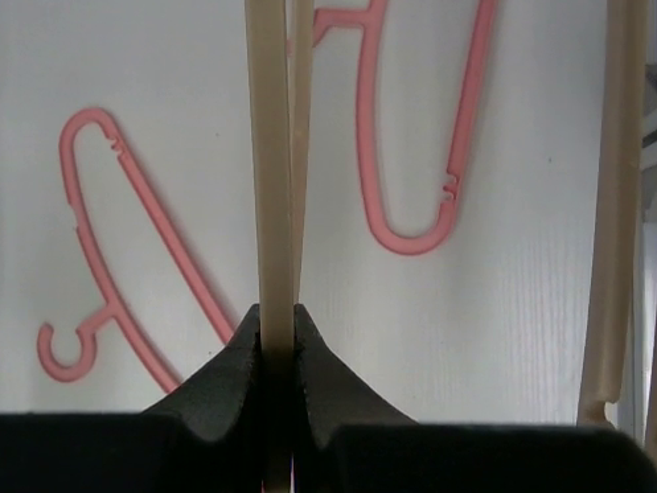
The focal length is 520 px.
Ranking the point at <65, 15> and the point at <473, 243> by depth, the farther comes out as the point at <65, 15>.
The direct distance between the point at <401, 246> and the point at <436, 188> works out to 6.1 cm.
Between the point at <243, 311> and the point at <65, 15>, the distance is 40.0 cm.
From the point at <487, 41> to the point at <327, 130> it is 16.1 cm.
The distance between the lens and the point at <243, 311> is 51.5 cm.
